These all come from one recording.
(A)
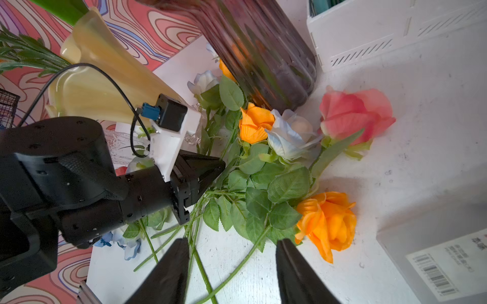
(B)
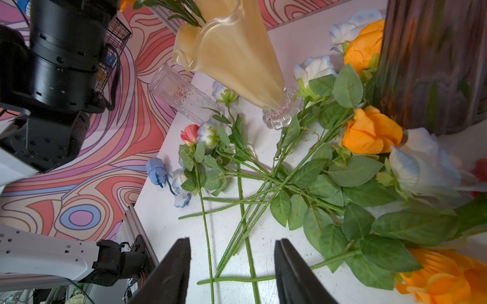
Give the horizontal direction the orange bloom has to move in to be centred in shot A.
left
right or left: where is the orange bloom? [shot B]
right
